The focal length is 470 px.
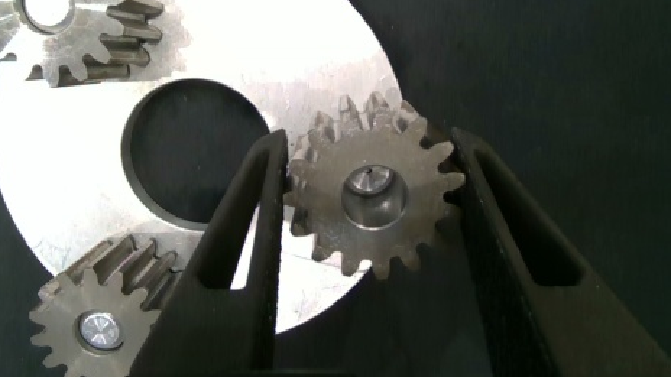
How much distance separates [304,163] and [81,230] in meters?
0.096

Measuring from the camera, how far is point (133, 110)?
0.491 feet

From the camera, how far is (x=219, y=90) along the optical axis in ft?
0.499

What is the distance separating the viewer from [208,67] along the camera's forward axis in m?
0.145

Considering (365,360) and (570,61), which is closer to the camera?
(570,61)

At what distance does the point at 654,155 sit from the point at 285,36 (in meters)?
0.129

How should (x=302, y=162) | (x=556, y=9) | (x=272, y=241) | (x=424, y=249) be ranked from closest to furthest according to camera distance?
(x=272, y=241)
(x=302, y=162)
(x=556, y=9)
(x=424, y=249)

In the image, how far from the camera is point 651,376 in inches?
2.55

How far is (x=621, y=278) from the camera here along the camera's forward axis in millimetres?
172

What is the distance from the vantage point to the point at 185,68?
145mm

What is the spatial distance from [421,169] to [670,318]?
0.135m

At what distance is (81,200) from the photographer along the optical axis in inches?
6.12

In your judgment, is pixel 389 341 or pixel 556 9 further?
pixel 389 341

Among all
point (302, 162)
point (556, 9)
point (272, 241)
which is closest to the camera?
point (272, 241)

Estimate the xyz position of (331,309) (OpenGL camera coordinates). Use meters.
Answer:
(-0.001, -0.044, -0.175)

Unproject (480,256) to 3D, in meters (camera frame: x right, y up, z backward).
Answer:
(0.029, -0.014, -0.097)

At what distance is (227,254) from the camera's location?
0.088m

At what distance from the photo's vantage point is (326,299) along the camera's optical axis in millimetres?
167

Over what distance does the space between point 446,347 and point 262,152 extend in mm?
115

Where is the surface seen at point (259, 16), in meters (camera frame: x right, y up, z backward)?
(-0.023, 0.053, -0.141)

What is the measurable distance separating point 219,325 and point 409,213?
0.054m

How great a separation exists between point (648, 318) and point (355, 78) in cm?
14.0

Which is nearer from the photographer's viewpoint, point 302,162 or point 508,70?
point 302,162
